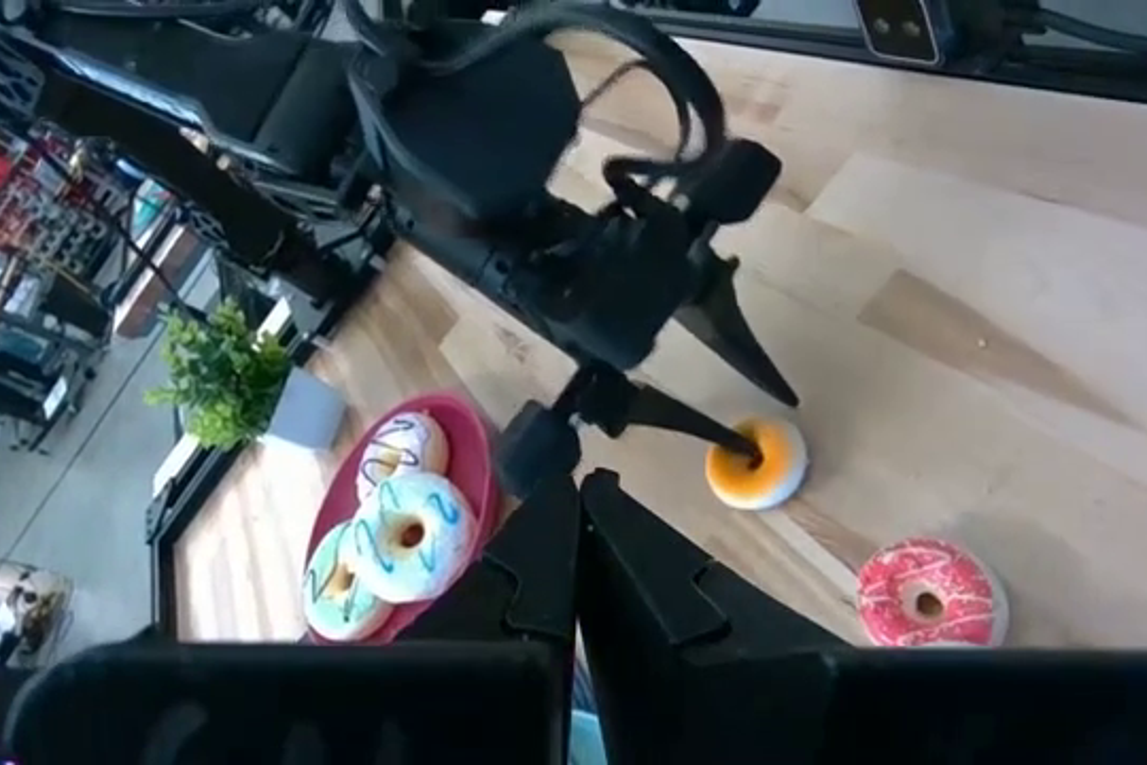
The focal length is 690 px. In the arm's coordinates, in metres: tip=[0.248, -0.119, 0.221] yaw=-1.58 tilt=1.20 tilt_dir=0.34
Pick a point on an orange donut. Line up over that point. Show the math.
Orange donut: at (755, 485)
Spot straight below the gripper: (988, 761)
Offset right in the picture ≈ -0.046 m
Offset up in the picture ≈ 0.122 m
Picture right, in the arm's axes = (cos(yaw), sin(yaw)) = (cos(-1.58), sin(-1.58)) = (-0.009, -1.000)
Picture up, in the arm's axes = (-sin(yaw), cos(yaw)) = (1.000, -0.009)
Move = offset right × picture right + offset up × picture up = -0.046 × (-0.009, -1.000) + 0.122 × (1.000, -0.009) = (0.122, 0.045) m
Target = tip + move = (0.248, -0.119) + (0.122, 0.045) = (0.370, -0.074) m
Distance to move = √(0.122² + 0.045²) = 0.130 m
Already lined up (within 0.02 m)? 0.130 ≥ 0.02, so no
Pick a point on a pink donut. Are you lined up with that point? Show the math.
Pink donut: at (933, 598)
Spot straight below the gripper: (988, 761)
Offset right in the picture ≈ 0.007 m, after correcting for the viewing angle (in raw pixels, the point is left of the landing spot)
Offset up in the picture ≈ 0.051 m
Picture right, in the arm's axes = (cos(yaw), sin(yaw)) = (cos(-1.58), sin(-1.58)) = (-0.009, -1.000)
Picture up, in the arm's axes = (-sin(yaw), cos(yaw)) = (1.000, -0.009)
Move = offset right × picture right + offset up × picture up = 0.007 × (-0.009, -1.000) + 0.051 × (1.000, -0.009) = (0.051, -0.007) m
Target = tip + move = (0.248, -0.119) + (0.051, -0.007) = (0.299, -0.126) m
Distance to move = √(0.051² + (-0.007)²) = 0.051 m
Lined up (within 0.02 m)? 0.051 ≥ 0.02, so no
